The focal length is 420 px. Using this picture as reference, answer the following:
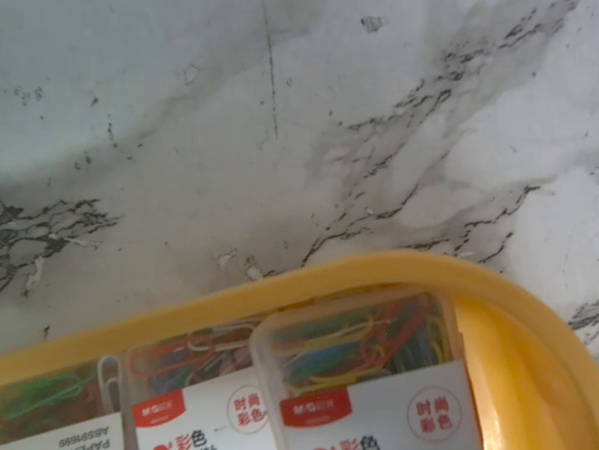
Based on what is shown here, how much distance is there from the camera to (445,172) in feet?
0.435

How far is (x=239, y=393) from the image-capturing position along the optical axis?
115 mm

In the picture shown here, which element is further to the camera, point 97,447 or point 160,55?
point 160,55

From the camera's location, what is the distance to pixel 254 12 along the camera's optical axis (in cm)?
14.2

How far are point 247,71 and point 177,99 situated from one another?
25 mm

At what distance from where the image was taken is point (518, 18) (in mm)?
124

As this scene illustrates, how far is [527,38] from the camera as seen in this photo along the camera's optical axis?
0.124 metres

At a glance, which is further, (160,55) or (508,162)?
(160,55)

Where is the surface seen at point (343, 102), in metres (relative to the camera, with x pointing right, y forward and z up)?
(0.016, 0.138, 0.037)

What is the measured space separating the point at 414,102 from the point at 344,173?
31mm

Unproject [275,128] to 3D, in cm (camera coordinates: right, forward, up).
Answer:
(-0.6, 14.4, 2.9)

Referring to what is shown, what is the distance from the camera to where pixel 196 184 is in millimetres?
151

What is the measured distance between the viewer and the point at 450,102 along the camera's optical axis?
131 millimetres

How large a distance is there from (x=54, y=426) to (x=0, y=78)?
0.352 ft

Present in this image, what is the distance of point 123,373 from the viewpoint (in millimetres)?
127

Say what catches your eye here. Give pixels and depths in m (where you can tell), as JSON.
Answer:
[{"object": "neighbour", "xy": [204, 448], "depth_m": 0.116}, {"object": "corner pack", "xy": [380, 448]}]

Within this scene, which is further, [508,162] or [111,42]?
[111,42]

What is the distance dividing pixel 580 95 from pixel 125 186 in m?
0.152
